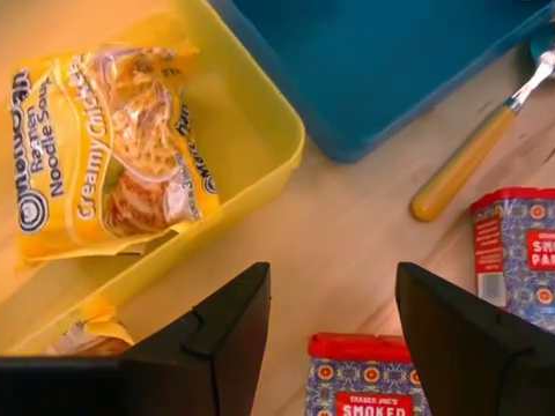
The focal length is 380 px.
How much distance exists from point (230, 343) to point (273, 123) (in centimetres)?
17.5

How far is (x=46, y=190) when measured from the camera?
0.685 feet

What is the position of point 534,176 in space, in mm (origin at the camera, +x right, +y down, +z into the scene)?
(175, -22, 241)

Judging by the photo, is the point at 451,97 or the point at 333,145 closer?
the point at 333,145

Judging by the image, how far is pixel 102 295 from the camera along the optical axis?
192mm

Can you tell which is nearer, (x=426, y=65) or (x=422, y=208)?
(x=422, y=208)

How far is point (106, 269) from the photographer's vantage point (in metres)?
0.244

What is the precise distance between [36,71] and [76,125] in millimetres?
47

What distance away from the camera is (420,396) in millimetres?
176

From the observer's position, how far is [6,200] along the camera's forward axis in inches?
10.15

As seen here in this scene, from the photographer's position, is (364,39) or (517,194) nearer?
(517,194)

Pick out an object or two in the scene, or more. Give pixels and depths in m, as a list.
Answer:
- orange-handled spoon (485, 150): 0.241 m
- yellow ramen packet (103, 150): 0.207 m

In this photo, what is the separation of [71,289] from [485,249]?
0.255 metres

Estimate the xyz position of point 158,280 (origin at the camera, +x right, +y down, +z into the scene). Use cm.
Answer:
(-7.4, 4.6, 24.1)

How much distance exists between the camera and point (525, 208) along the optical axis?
0.630ft

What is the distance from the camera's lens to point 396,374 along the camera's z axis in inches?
7.03

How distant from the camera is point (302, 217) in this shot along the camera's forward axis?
244 mm

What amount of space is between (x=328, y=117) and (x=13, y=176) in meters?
0.216
